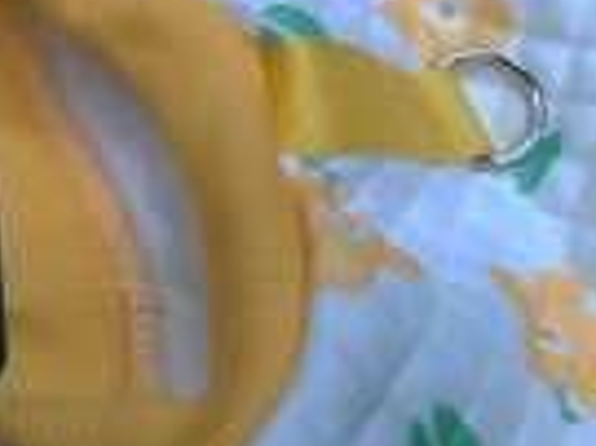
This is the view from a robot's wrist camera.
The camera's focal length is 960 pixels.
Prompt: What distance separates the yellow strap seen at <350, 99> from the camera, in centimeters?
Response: About 16.0 cm.

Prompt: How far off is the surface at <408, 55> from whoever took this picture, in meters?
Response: About 0.190 m.

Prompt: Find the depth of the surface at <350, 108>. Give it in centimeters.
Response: About 15.9 cm.

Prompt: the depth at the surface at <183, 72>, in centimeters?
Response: About 15.2 cm.

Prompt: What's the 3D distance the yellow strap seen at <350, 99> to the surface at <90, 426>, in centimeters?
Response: About 6.9 cm.

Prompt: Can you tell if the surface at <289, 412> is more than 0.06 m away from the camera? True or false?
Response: True.

